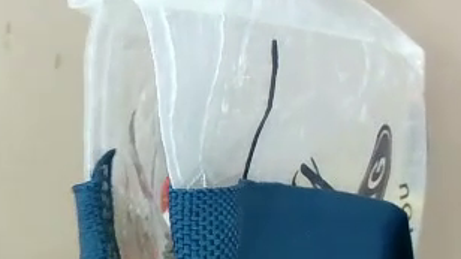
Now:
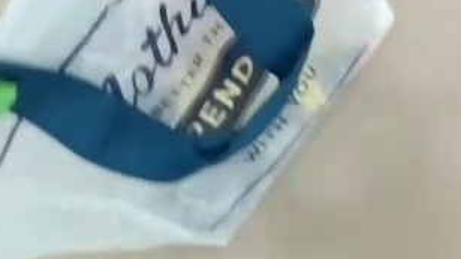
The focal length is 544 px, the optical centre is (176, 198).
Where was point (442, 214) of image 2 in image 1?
out of view
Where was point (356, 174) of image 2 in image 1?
out of view
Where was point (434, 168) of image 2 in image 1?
out of view
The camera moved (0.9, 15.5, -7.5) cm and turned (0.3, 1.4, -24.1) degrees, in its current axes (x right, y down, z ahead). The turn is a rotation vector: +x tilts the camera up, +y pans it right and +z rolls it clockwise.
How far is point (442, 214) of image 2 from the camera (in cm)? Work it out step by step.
In image 1: out of view, so can't triangulate
Depth: about 40.0 cm
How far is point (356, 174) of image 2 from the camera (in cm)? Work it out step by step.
In image 1: out of view, so can't triangulate
Depth: about 42.4 cm
